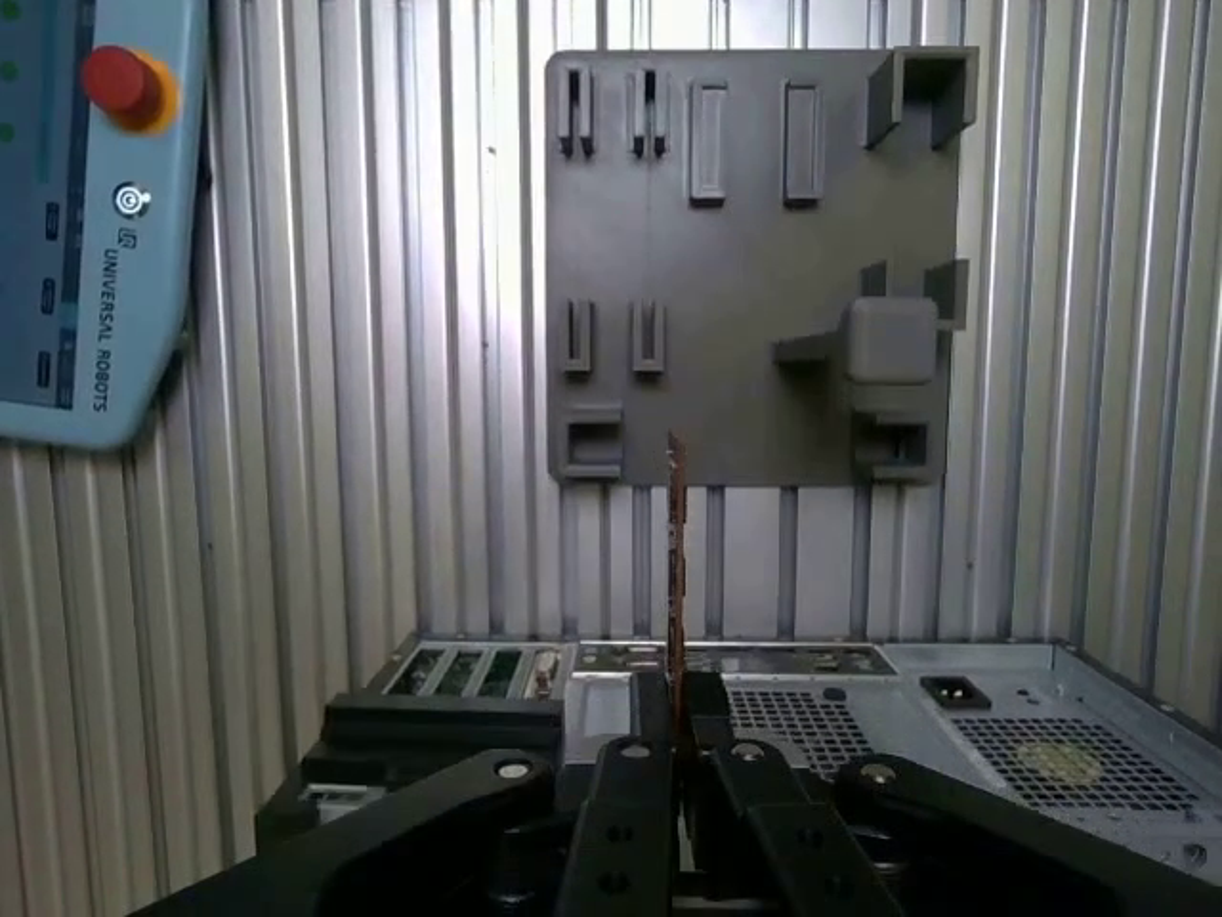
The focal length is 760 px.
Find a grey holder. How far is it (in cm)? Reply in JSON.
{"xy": [757, 281], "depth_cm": 38.0}
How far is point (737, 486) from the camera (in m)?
0.397
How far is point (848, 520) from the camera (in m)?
0.402
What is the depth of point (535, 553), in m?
0.407
